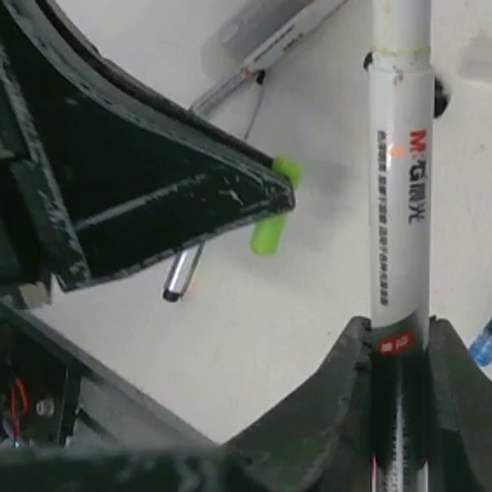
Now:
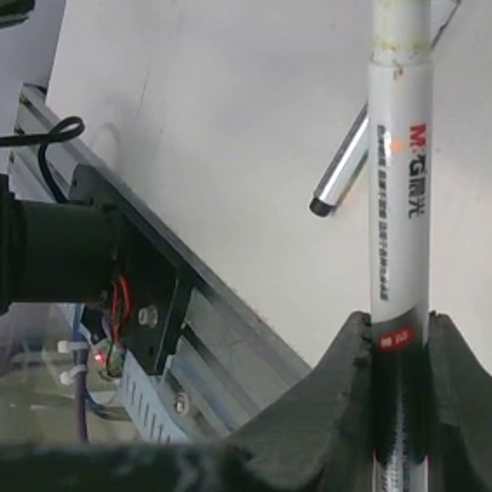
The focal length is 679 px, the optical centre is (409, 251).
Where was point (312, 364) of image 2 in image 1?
[181, 416]
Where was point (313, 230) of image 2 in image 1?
[168, 313]
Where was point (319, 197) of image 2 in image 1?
[168, 288]
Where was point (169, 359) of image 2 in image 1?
[68, 440]
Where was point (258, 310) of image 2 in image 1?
[135, 384]
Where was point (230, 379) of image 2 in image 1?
[121, 445]
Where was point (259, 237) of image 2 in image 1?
[129, 326]
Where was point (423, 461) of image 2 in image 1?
moved
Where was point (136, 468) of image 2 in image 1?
on the gripper
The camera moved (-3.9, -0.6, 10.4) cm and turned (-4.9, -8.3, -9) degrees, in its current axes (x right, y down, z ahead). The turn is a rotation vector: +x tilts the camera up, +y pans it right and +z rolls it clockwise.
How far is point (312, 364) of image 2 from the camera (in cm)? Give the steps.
In image 1: (181, 416)
Lens distortion: small
Corrected for the turn = (181, 416) rotated by (4.9, 8.3, 9) degrees = (271, 323)
Shift in x = 271 - 312 = -41 px
Pixels from centre = 271 - 409 = -138 px
Depth = (focal length * move right - pixels from centre * move ahead) / shift = (679 * (-3.9) - (-138) * 10.4) / (-41) = (-2648.1 - (-1435.2)) / (-41) = -1212.9 / (-41) = 29.6 cm
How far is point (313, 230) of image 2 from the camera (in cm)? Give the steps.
In image 1: (168, 313)
Lens distortion: small
Corrected for the turn = (168, 313) rotated by (4.9, 8.3, 9) degrees = (272, 224)
Shift in x = 272 - 313 = -41 px
Pixels from centre = 272 - 409 = -137 px
Depth = (focal length * move right - pixels from centre * move ahead) / shift = (679 * (-3.9) - (-137) * 10.4) / (-41) = (-2648.1 - (-1424.8)) / (-41) = -1223.3 / (-41) = 29.8 cm
